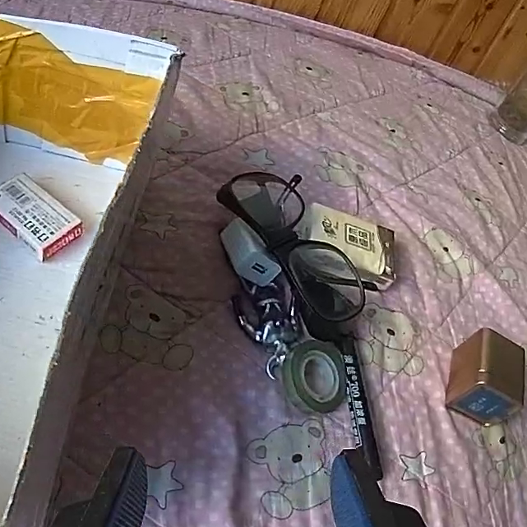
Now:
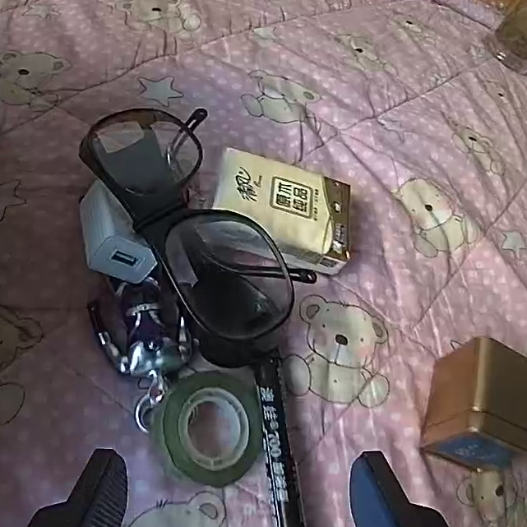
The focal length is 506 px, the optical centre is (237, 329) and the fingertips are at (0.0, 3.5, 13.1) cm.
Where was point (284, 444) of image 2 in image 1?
[361, 389]
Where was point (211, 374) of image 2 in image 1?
[315, 343]
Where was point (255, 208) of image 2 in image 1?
[336, 242]
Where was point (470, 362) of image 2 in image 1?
[476, 344]
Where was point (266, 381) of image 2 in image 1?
[347, 351]
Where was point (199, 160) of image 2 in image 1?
[303, 208]
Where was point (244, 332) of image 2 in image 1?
[337, 317]
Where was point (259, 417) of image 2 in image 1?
[344, 373]
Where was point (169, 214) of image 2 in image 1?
[288, 242]
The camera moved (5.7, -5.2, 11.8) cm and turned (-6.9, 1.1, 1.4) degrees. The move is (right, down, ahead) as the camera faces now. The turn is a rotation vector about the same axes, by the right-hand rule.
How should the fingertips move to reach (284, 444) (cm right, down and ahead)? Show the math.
Same point in image 1: (361, 389)
Lens distortion: small
Corrected for the turn = (361, 389) rotated by (6.9, -1.1, -1.4) degrees = (351, 325)
Disparity in y = 325 - 444 = -119 px
Pixels from centre = 325 - 329 = -4 px
Depth = (focal length * move down - pixels from centre * move ahead) / disparity = (506 * (-5.2) - (-4) * 11.8) / (-119) = (-2631.2 - (-47.2)) / (-119) = -2584 / (-119) = 21.7 cm
Right of the camera = (x - centre x) * depth / focal length = (284 - 237) * 21.7 / 506 = 2.0 cm
Down from the camera = (y - centre y) * depth / focal length = (444 - 329) * 21.7 / 506 = 4.9 cm
From the fingertips = (right, down, depth) - fingertips = (2.0, 4.9, 21.7) - (0.0, 3.5, 13.1) = (2.0, 1.4, 8.6) cm
If I closed now, would that point be between the fingertips? no
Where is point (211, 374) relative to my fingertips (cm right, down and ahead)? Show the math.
Same point in image 1: (315, 343)
Lens distortion: small
Corrected for the turn = (315, 343) rotated by (6.9, -1.1, -1.4) degrees = (305, 280)
Disparity in x = 305 - 211 = 94 px
Pixels from centre = 305 - 237 = 68 px
Depth = (focal length * move right - pixels from centre * move ahead) / disparity = (506 * 5.7 - 68 * 11.8) / 94 = (2884.2 - 802.4) / 94 = 2081.8 / 94 = 22.1 cm
Right of the camera = (x - centre x) * depth / focal length = (211 - 237) * 22.1 / 506 = -1.1 cm
Down from the camera = (y - centre y) * depth / focal length = (374 - 329) * 22.1 / 506 = 2.0 cm
From the fingertips = (right, down, depth) - fingertips = (-1.1, 2.0, 22.1) - (0.0, 3.5, 13.1) = (-1.1, -1.5, 9.0) cm
If I closed now, would that point be between the fingertips? no
